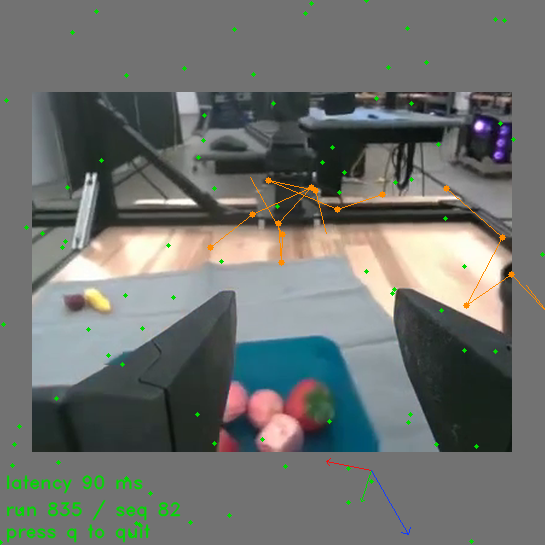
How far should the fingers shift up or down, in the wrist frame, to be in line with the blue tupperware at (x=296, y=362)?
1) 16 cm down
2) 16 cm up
1) 16 cm down
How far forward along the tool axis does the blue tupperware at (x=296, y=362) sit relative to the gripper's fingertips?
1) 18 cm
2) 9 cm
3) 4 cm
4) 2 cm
1) 18 cm
